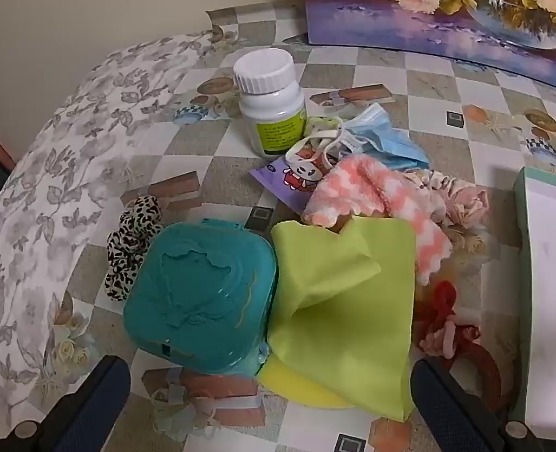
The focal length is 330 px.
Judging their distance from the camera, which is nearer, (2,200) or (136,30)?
(2,200)

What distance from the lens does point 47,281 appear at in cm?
30.7

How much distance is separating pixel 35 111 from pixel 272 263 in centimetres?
115.3

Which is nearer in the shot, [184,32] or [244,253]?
[244,253]

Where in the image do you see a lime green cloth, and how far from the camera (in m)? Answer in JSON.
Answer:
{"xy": [340, 302], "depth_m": 0.185}

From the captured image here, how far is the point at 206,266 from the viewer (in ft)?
0.58

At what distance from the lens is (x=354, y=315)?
0.18 m

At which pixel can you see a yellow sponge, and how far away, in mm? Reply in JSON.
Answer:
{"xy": [296, 386], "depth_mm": 185}

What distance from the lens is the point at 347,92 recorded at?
372mm

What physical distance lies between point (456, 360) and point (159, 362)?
0.23m

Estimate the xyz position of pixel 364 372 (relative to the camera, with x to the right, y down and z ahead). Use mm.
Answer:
(50, 81, 169)

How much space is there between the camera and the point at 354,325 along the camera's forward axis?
177 mm

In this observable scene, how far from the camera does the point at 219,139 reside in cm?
36.5

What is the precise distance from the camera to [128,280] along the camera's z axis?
258 mm

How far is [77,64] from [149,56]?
32.2cm

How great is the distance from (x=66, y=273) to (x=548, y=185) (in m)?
0.50

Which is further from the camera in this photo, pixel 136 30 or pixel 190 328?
pixel 136 30

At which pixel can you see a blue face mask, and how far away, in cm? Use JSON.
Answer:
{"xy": [377, 137], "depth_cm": 24.1}

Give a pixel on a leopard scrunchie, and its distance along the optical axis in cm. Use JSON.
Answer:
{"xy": [130, 244], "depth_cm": 27.7}

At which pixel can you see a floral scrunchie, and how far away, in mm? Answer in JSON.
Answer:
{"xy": [464, 205], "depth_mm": 241}

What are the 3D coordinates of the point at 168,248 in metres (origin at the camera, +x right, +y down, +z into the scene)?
(-0.065, 0.012, 0.188)

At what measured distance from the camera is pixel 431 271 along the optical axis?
18.6 centimetres

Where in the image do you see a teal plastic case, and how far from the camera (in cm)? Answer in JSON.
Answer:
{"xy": [202, 293], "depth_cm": 16.8}
